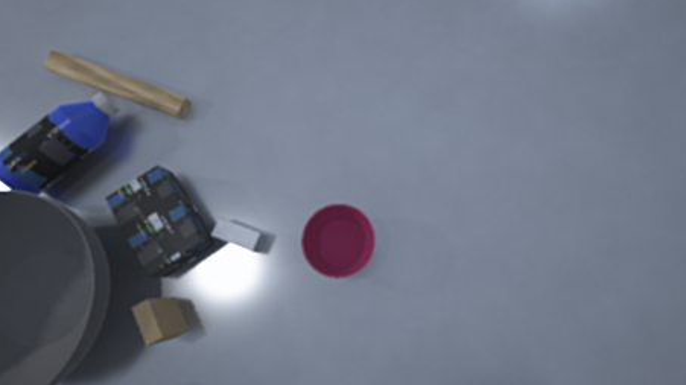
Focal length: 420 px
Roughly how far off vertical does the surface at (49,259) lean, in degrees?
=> 89°
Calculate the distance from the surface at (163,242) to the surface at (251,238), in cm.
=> 9 centimeters
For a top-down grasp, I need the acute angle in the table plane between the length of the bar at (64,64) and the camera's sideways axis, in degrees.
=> 21°
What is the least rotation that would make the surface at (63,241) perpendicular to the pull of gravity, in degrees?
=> 34°
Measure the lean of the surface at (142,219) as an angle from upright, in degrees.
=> 90°
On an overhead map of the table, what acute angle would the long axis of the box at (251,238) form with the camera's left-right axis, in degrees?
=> 22°
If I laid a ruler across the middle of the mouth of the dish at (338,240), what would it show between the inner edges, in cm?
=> 8 centimeters
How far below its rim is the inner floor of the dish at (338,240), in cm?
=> 3 centimeters
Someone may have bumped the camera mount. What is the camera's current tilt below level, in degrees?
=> 78°
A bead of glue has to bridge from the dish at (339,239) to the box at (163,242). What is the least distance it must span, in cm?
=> 10 centimeters
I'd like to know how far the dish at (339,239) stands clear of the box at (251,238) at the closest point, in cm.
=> 5 centimeters
